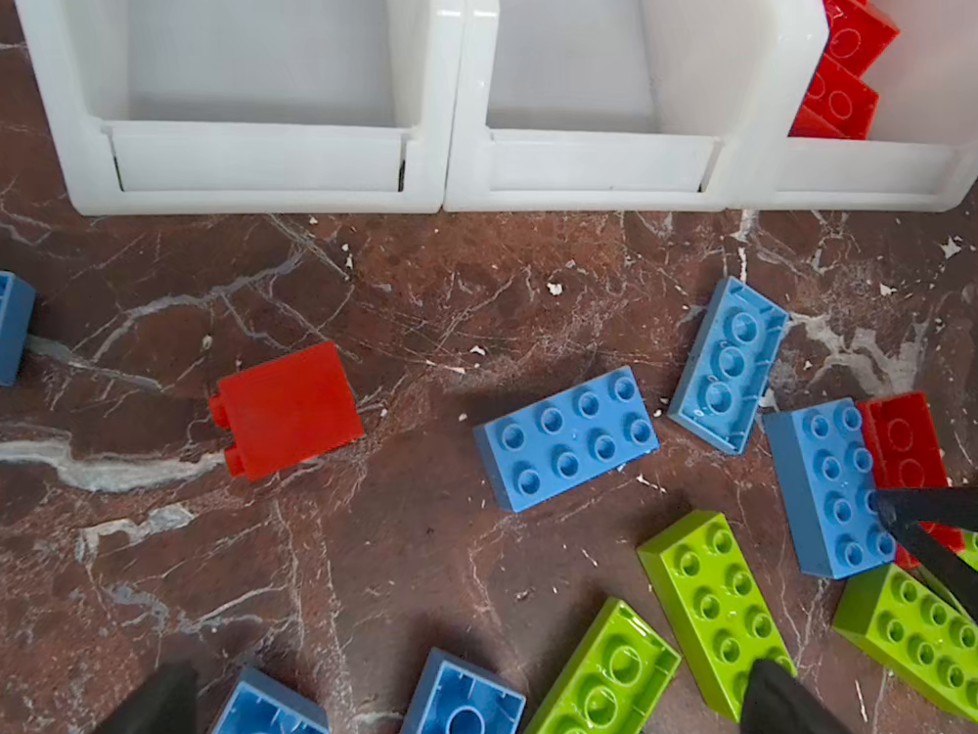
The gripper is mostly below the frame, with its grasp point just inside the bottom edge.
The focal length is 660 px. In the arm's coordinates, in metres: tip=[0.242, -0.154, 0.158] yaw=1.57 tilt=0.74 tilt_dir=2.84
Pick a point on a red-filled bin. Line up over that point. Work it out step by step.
Red-filled bin: pixel (854, 174)
Going straight down, the gripper lands at: (353, 580)
Offset right in the picture: about 0.199 m
Offset up in the picture: about 0.148 m
Picture right, in the arm's axes = (cos(yaw), sin(yaw)) = (cos(1.57), sin(1.57)) = (0.001, 1.000)
Picture up, in the arm's axes = (-sin(yaw), cos(yaw)) = (-1.000, 0.001)
Move = offset right * picture right + offset up * picture up = 0.199 * (0.001, 1.000) + 0.148 * (-1.000, 0.001) = (-0.148, 0.199) m
Target = tip + move = (0.242, -0.154) + (-0.148, 0.199) = (0.094, 0.045) m
Distance to move = sqrt((-0.148)^2 + 0.199^2) = 0.248 m
Lined up before the move (within 0.02 m)? 0.248 >= 0.02, so no
